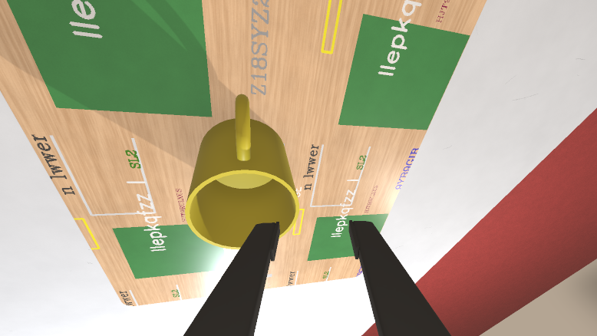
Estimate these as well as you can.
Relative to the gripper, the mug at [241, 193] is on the left.
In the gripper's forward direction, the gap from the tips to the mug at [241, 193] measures 6.7 inches.
